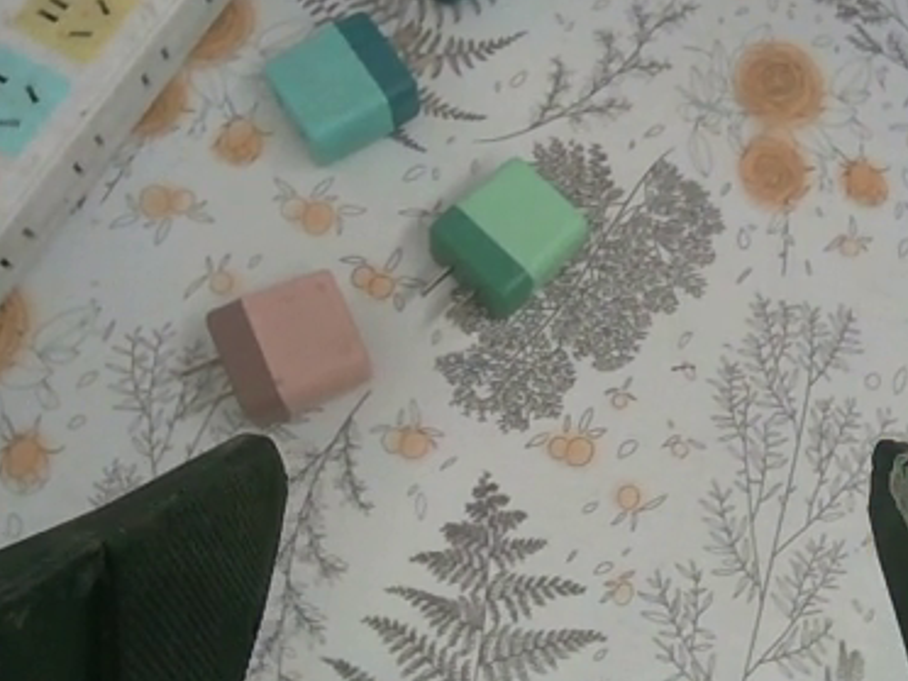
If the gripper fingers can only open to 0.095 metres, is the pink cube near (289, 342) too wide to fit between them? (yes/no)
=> No.
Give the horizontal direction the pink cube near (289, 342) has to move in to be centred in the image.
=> Right.
